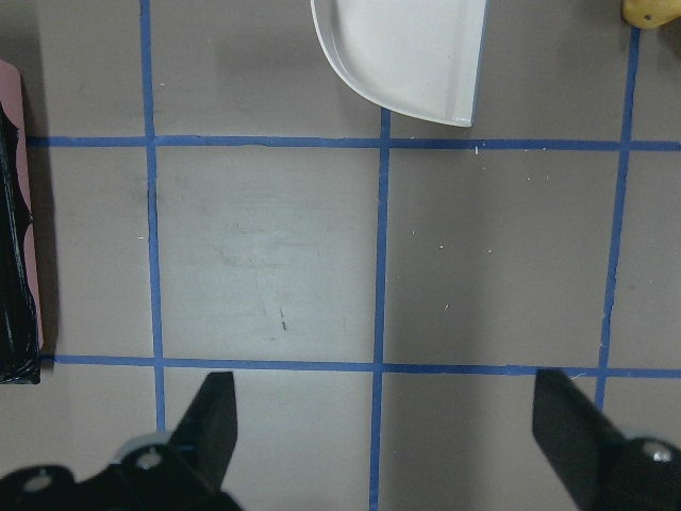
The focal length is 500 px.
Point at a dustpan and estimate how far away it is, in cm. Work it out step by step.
Pixel: (408, 55)
Edges: (330, 63), (478, 63)
Size in pixels = 478 - 330 = 148 px
Actual size ≈ 14.5 cm
Depth = focal length * actual size / size in pixels = 500 * 14.5 / 148 = 49.0 cm
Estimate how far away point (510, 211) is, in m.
0.51
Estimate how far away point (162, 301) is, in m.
0.53
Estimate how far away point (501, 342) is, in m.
0.53
